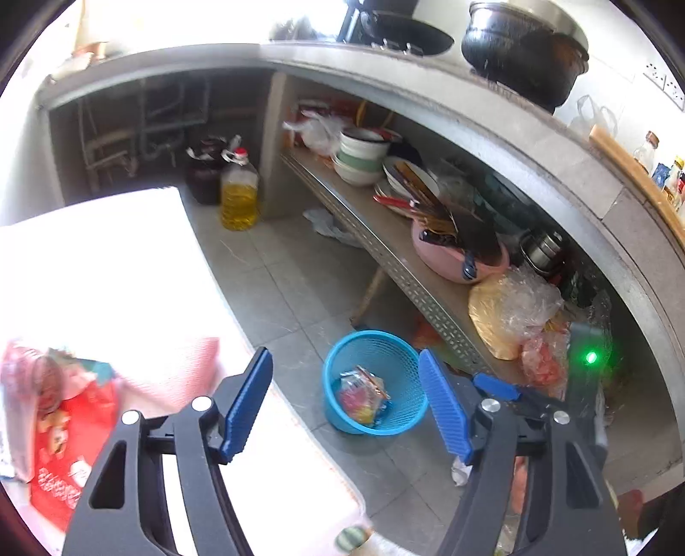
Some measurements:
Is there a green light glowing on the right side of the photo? Yes, there is
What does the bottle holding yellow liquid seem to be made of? Clear plastic
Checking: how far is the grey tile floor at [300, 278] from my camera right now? 38.3in
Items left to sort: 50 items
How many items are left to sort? 50 items
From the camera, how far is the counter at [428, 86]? 11.6in
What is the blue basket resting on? The grey tiled floor
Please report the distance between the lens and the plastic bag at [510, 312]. 18.1in
